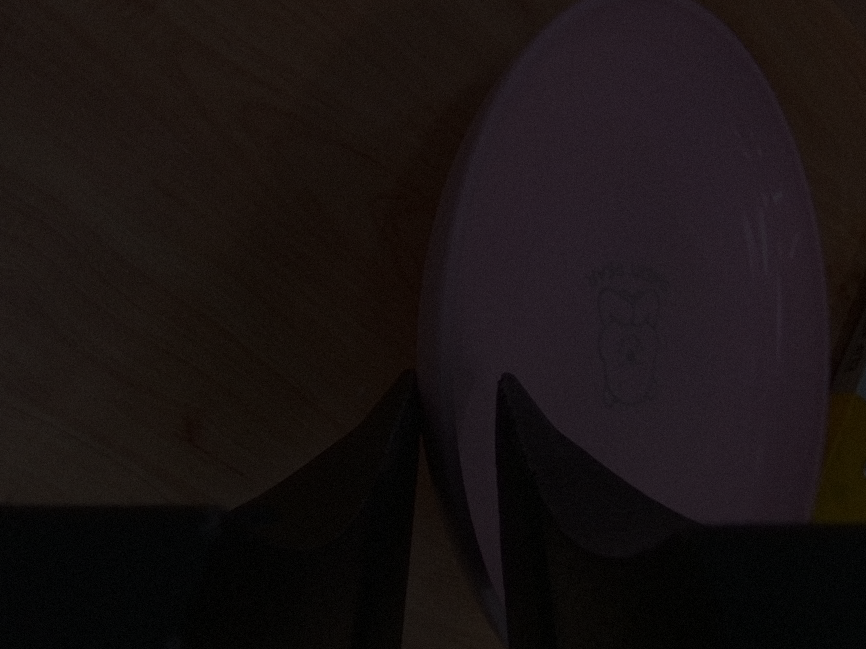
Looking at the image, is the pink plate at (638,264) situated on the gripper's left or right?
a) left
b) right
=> b)
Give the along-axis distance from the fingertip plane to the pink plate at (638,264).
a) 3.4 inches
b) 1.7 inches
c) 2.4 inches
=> c)
